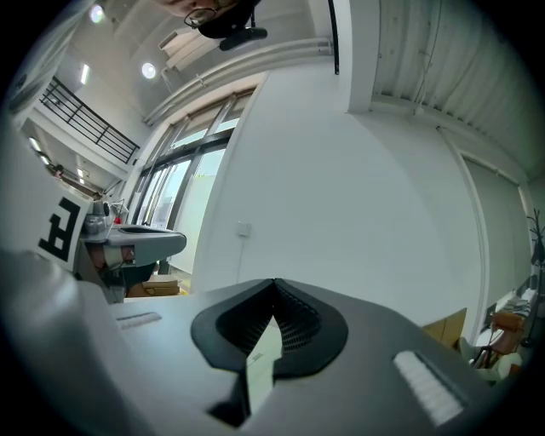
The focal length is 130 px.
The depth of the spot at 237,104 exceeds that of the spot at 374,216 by 66 inches.
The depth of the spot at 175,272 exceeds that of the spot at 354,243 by 27 inches.
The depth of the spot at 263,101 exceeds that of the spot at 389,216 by 28 inches.
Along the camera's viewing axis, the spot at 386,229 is 23 inches out.
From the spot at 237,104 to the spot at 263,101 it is 64 inches.
